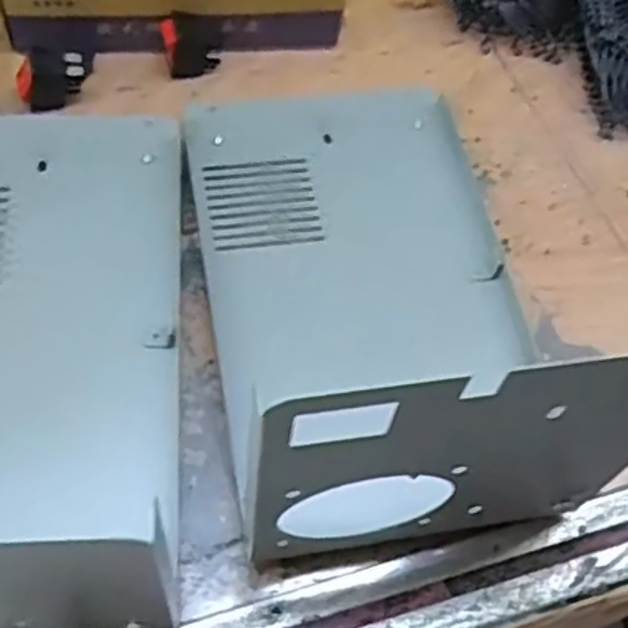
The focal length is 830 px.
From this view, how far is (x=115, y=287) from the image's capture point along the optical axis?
0.417 metres

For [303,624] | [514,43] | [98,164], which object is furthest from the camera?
[514,43]

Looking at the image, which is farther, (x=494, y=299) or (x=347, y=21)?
(x=347, y=21)

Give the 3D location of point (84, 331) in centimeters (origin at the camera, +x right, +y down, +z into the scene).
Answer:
(-11.2, 0.9, 40.5)

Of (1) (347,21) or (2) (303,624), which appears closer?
(2) (303,624)

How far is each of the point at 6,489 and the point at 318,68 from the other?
0.325 meters

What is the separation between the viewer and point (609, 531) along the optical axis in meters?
0.388

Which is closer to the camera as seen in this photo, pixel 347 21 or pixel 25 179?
pixel 25 179

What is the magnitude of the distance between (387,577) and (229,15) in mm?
340

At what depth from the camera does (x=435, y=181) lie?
0.473m

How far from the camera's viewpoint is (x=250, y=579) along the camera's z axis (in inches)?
14.56

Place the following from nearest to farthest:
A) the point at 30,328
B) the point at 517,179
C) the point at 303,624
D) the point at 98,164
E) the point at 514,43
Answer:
1. the point at 303,624
2. the point at 30,328
3. the point at 98,164
4. the point at 517,179
5. the point at 514,43

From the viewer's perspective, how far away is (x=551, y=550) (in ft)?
1.256

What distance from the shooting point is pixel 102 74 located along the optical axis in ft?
1.720

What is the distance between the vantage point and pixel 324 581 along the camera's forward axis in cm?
36.7

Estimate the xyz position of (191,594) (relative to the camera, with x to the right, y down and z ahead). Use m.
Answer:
(-0.054, 0.124, 0.360)

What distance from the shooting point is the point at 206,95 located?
522 millimetres

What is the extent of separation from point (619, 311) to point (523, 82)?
0.570 feet

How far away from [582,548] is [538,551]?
2.1 centimetres

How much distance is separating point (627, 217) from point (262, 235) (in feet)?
0.712

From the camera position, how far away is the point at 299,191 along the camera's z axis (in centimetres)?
46.8

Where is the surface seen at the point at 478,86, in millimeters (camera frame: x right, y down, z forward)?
(104, -144, 540)

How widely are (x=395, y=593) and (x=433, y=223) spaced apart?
0.654 feet
